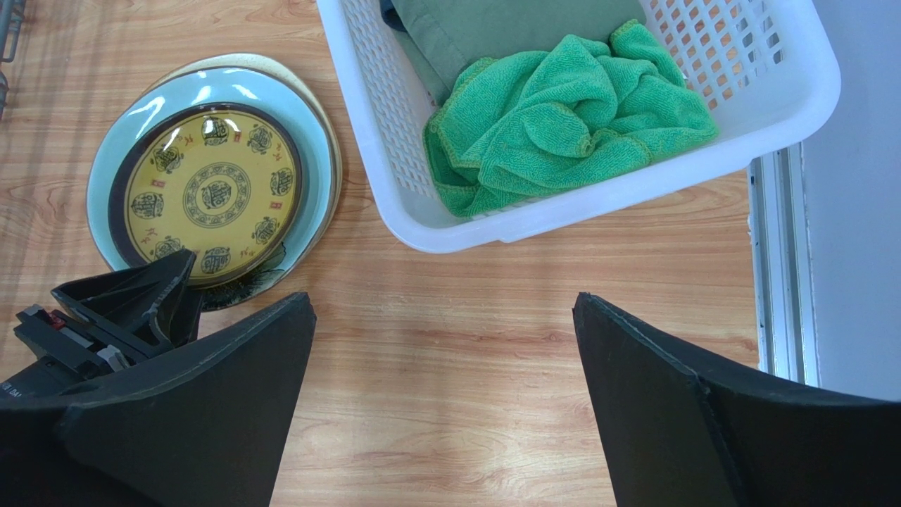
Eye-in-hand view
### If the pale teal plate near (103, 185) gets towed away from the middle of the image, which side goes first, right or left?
Left

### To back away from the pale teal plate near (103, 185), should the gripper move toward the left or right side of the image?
Right

